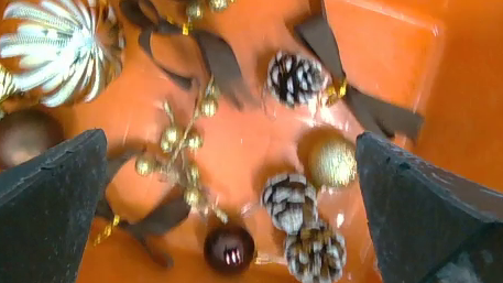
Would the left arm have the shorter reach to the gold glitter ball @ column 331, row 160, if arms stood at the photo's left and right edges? no
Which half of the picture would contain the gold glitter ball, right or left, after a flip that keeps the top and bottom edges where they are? left
